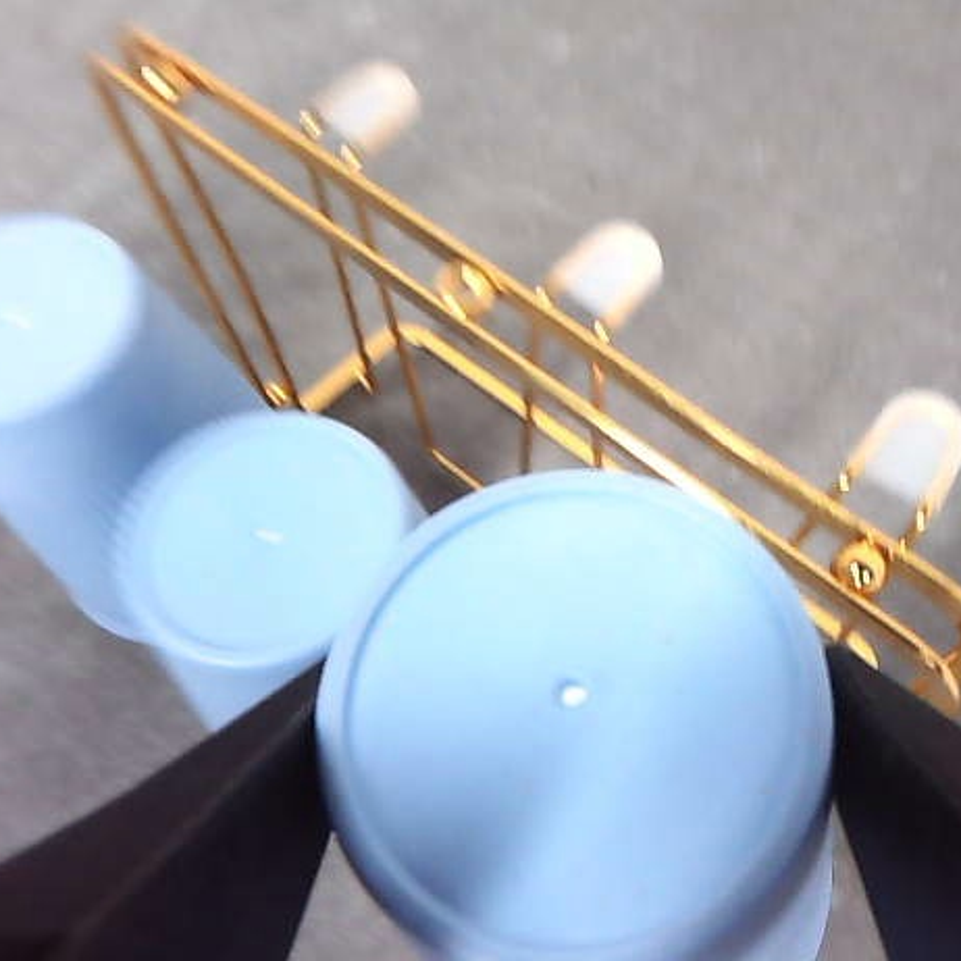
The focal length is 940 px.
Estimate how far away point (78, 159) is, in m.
0.433
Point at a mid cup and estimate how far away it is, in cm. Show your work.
Location: (256, 548)
Opposite edges: (140, 629), (384, 452)
Apparent span = sqrt((384 - 140)^2 + (629 - 452)^2) = 301 px
Physical span: about 5.7 cm
Depth = focal length * physical span / apparent span = 940 * 5.7 / 301 = 17.8 cm
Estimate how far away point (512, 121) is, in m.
0.439
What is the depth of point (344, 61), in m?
0.459
